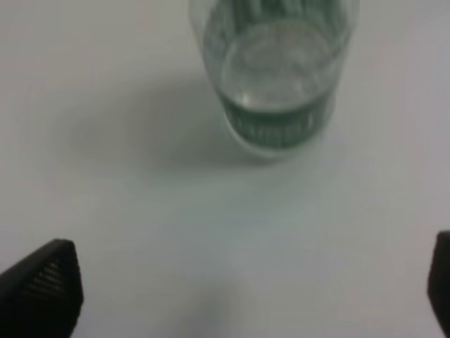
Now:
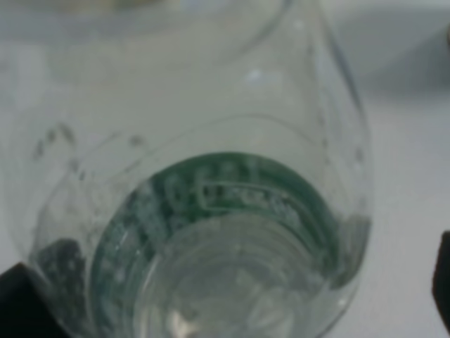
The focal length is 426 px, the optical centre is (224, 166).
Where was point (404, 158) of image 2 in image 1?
out of view
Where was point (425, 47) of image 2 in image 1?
out of view
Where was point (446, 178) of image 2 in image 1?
out of view
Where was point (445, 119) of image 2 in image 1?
out of view
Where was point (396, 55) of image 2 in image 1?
out of view
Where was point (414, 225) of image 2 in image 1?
[424, 43]
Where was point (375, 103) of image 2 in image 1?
out of view
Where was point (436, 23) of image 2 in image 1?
out of view
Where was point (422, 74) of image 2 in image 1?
out of view
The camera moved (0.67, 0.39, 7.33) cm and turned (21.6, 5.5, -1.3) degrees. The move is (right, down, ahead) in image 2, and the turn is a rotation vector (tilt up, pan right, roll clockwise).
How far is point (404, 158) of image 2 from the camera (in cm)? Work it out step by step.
Match in image 1: out of view, so can't triangulate
Estimated depth ≈ 20.9 cm
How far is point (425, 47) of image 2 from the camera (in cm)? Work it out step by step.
Match in image 1: out of view, so can't triangulate
Estimated depth ≈ 26.3 cm
